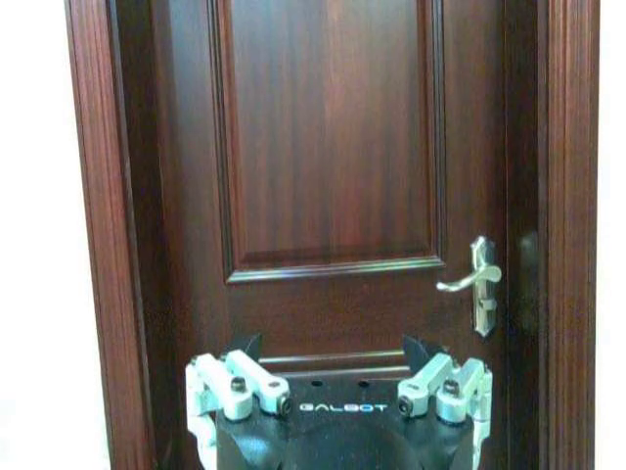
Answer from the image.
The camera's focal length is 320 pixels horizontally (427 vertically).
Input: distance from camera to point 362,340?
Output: 25.0 inches.
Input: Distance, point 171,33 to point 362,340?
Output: 23.0 inches.
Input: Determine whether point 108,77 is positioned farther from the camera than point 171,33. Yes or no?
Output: No.
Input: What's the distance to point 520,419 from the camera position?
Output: 22.8 inches.
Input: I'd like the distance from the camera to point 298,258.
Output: 25.1 inches.
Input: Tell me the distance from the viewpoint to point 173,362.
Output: 24.9 inches.
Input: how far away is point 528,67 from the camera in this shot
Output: 20.9 inches.
